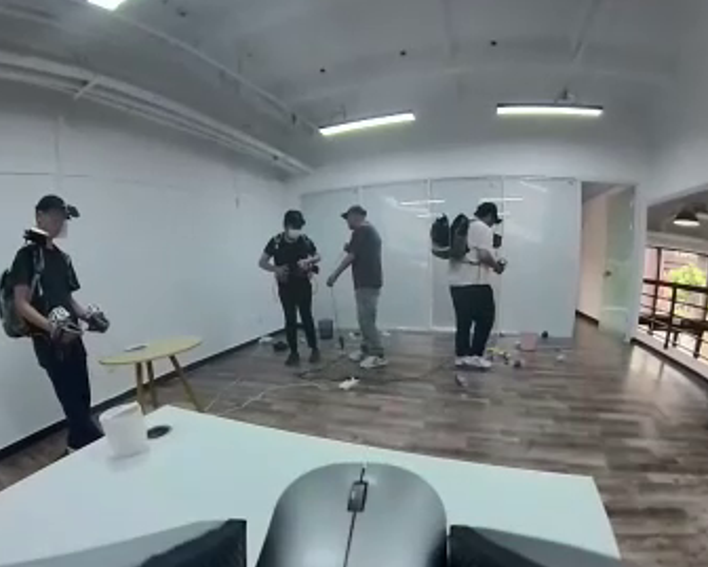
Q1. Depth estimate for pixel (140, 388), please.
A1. around 1.39 metres

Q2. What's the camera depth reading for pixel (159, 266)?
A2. around 2.86 metres

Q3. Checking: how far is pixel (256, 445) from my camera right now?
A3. around 0.47 metres

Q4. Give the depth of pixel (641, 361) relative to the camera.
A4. around 2.73 metres

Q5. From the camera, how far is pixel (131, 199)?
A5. around 2.63 metres

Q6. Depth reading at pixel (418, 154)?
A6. around 4.36 metres

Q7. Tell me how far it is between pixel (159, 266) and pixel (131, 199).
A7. around 0.67 metres

